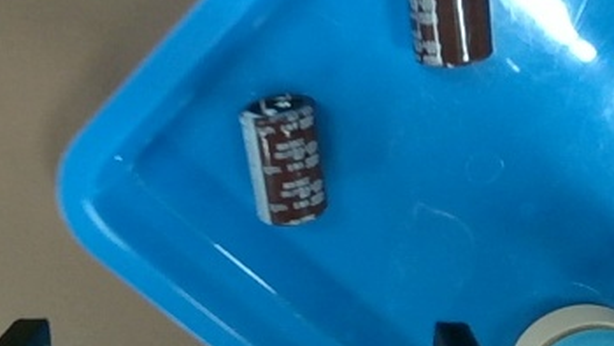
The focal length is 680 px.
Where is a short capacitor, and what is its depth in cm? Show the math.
Position in the image: (285, 160)
Endpoints: (273, 97), (298, 223)
Span in pixels = √((298 − 273)² + (223 − 97)²) = 128 px
Real span ≈ 5.1 cm
Depth = focal length × real span ÷ span in pixels = 680 × 5.1 ÷ 128 = 27.1 cm
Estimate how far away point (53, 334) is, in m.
0.322
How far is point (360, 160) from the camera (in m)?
0.292
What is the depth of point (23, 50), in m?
0.280
